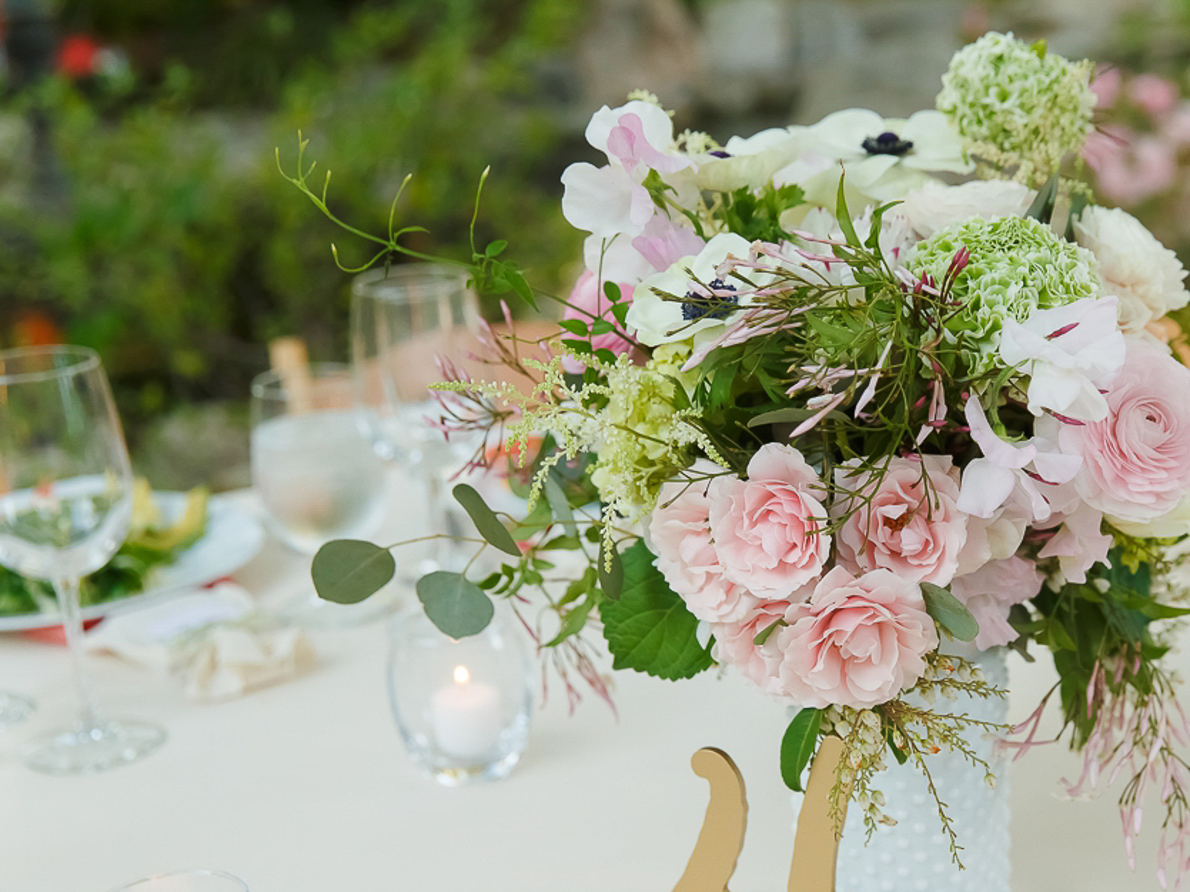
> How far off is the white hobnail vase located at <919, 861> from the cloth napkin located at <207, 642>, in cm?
About 47.6 centimetres.
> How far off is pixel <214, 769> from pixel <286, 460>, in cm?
About 21.9 centimetres.
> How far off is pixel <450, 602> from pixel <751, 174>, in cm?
About 20.3 centimetres.
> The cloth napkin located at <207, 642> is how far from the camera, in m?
It's about 1.275 metres away.
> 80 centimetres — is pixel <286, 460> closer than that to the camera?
no
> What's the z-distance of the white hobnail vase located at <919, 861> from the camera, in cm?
98.6 centimetres from the camera.
